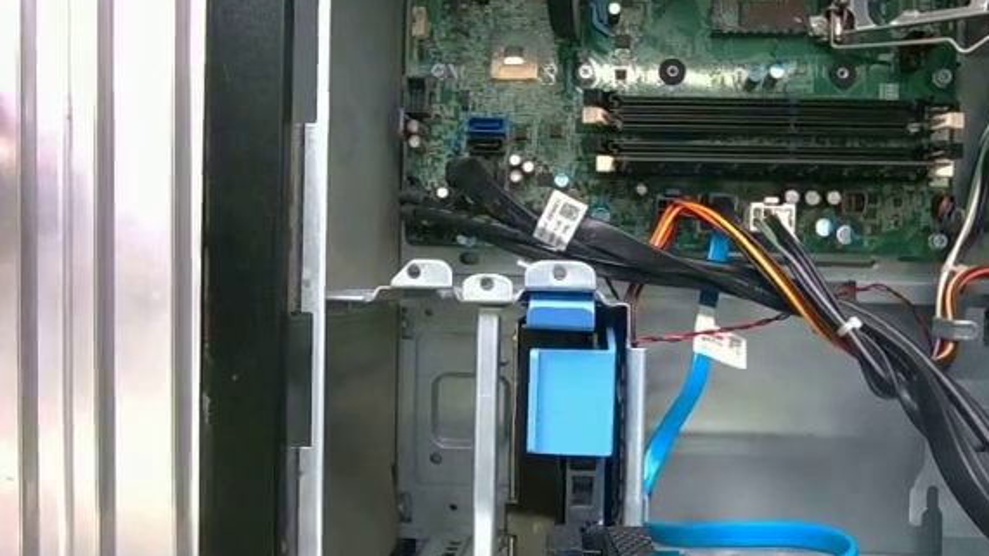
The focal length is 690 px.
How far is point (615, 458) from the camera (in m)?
0.177
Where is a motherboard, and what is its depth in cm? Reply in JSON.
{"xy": [620, 42], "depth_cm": 30.6}
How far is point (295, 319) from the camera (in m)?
0.159
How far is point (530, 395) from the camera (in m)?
0.169
